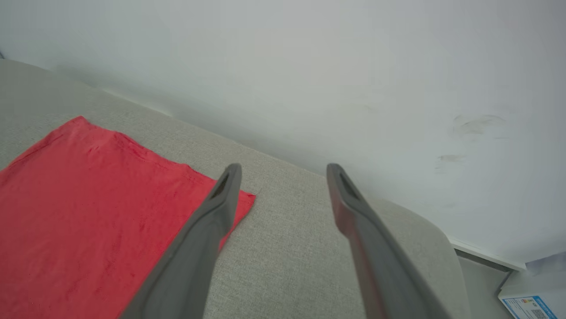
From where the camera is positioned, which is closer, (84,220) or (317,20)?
(84,220)

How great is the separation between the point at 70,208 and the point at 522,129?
72.9cm

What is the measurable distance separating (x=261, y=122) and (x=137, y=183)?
12.91 inches

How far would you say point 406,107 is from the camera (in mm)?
418

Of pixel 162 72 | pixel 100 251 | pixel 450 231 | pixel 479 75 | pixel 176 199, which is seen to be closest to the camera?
pixel 100 251

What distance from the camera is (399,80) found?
0.386 m

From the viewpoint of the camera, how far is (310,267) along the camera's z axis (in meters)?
0.282

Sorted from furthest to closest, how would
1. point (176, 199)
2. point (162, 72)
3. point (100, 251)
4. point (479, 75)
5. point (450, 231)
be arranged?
point (450, 231) → point (162, 72) → point (479, 75) → point (176, 199) → point (100, 251)

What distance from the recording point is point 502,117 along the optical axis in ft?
1.217

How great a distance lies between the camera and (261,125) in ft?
1.872

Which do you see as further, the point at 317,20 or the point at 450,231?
the point at 450,231

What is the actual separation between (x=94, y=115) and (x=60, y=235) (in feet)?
0.730

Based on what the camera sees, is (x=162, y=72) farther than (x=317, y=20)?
Yes

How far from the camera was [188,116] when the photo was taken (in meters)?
0.628

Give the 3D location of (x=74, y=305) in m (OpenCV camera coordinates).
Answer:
(-0.214, 0.152, 0.207)

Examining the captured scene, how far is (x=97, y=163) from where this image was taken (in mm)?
309

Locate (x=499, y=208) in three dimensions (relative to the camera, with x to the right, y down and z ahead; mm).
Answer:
(556, 131, 526)

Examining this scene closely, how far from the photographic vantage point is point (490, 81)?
1.113 feet

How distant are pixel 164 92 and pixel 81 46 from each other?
0.255 metres

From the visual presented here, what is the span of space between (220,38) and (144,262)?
408mm

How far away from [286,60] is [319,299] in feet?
1.313

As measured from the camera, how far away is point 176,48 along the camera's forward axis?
479mm

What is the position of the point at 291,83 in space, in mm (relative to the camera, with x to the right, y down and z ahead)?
(19, -156, 457)
